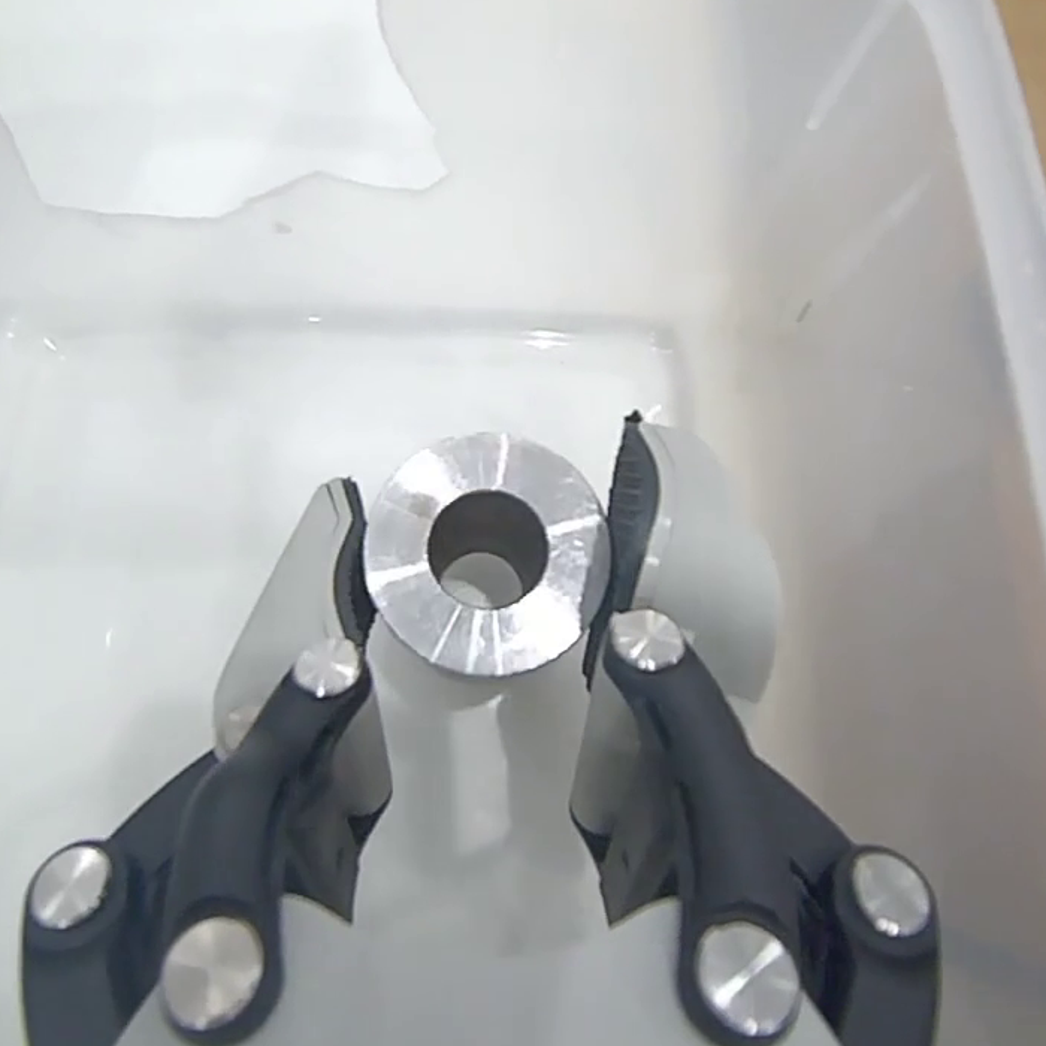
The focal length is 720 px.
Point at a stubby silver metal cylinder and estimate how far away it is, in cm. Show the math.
Pixel: (486, 514)
Endpoints: (487, 434), (487, 677)
Apparent span = 677 - 434 = 243 px
Physical span ≈ 3.7 cm
Depth = focal length · physical span / apparent span = 720 · 3.7 / 243 = 11.0 cm
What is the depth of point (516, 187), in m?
0.14
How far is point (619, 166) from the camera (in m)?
0.13
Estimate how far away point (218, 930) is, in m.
0.06
